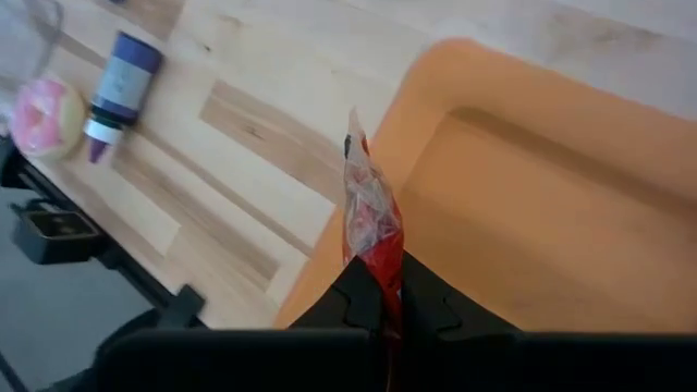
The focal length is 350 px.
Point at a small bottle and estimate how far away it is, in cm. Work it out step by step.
Pixel: (134, 63)
Opposite edges: (94, 163), (142, 41)
Apparent size = √((142 - 94)² + (163 - 41)²) = 131 px
Physical size ≈ 11.9 cm
Distance = focal length × physical size / apparent size = 350 × 11.9 / 131 = 31.8 cm
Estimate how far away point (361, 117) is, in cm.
25.3
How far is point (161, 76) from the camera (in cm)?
32.6
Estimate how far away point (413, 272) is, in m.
0.08
